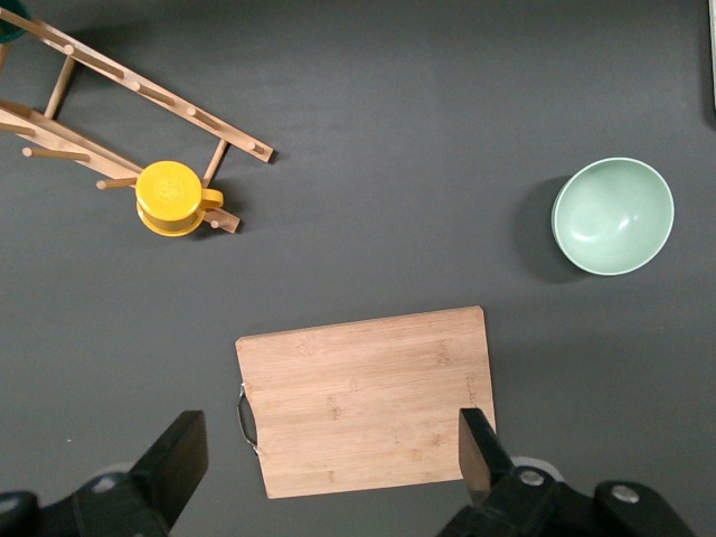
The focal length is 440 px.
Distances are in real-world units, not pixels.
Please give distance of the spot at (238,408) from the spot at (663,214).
about 59.2 cm
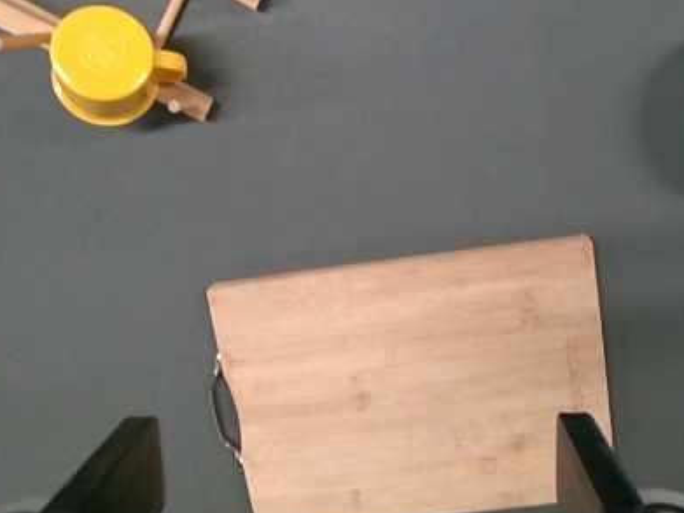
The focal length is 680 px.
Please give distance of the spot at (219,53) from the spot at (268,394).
about 29.9 cm
